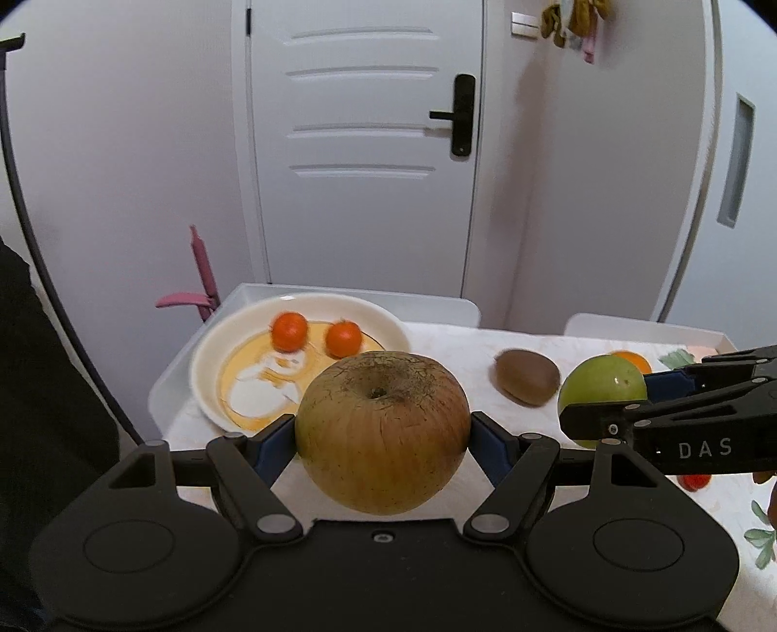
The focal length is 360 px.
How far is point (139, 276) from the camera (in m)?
0.743
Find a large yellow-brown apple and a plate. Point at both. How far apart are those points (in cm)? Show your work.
Large yellow-brown apple: at (381, 426), depth ≈ 11.6 cm
Plate: at (236, 345), depth ≈ 34.7 cm
Difference in the image plane ≈ 15.0 cm
Depth difference = 34.7 − 11.6 = 23.1 cm
Total distance = √(difference in the image plane² + depth difference²) = √(15.0² + 23.1²) = 27.5 cm
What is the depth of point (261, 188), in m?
1.192
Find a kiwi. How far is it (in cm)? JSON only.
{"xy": [530, 376], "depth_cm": 29.9}
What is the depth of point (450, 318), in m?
0.392
